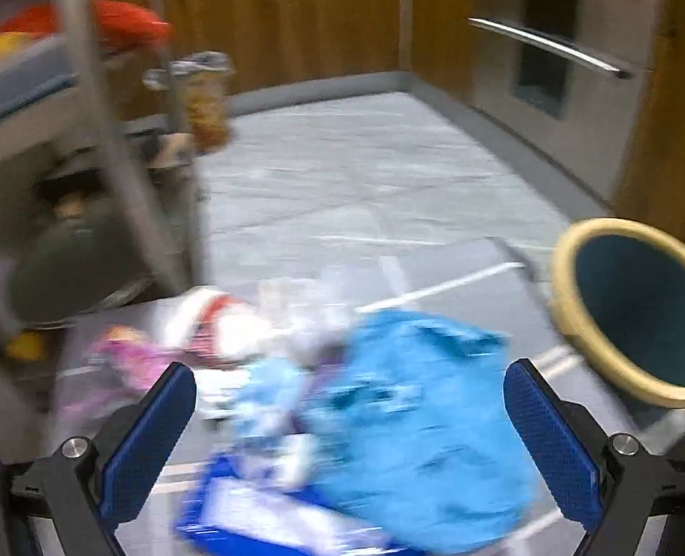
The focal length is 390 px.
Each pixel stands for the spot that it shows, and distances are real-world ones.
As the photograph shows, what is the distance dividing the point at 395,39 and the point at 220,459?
5.135 ft

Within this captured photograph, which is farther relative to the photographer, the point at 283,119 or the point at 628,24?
the point at 283,119

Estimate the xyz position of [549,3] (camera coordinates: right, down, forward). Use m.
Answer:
(0.469, -0.614, 0.604)

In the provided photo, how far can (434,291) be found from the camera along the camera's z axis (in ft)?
1.257

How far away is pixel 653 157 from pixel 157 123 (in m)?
1.567

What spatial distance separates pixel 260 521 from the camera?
8.35 inches

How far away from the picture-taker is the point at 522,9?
694mm

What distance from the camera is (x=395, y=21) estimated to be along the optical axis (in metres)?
1.265

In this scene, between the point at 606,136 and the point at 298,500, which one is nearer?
the point at 298,500

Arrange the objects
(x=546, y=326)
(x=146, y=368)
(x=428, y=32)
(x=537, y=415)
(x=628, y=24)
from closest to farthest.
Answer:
(x=537, y=415)
(x=146, y=368)
(x=546, y=326)
(x=628, y=24)
(x=428, y=32)

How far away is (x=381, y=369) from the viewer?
0.787 feet

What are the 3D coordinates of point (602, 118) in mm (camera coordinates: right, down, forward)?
(541, -325, 612)

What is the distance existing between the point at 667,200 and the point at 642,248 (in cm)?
26.5

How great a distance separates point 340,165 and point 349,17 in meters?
0.690

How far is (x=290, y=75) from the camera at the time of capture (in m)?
1.321

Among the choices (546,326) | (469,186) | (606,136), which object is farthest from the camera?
(469,186)

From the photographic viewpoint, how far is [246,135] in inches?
48.93

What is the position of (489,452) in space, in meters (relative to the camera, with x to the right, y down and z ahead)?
(0.090, 0.109, 0.208)

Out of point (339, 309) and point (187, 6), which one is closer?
point (339, 309)

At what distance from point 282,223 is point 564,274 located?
2.122ft

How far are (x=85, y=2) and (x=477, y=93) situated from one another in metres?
1.090

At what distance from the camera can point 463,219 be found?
2.778 feet

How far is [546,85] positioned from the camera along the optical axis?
737 millimetres
